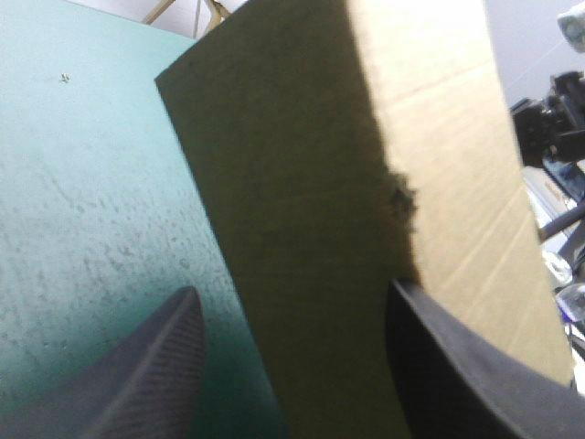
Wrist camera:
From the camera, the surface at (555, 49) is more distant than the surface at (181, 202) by 277.3 centimetres.
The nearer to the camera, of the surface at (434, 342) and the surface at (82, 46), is the surface at (434, 342).
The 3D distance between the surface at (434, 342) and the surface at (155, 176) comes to 38.1 centimetres.
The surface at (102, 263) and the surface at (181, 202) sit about 11.4 centimetres from each other.
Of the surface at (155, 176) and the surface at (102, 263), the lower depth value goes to the surface at (102, 263).
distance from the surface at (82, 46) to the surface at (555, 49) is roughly 353.3 centimetres
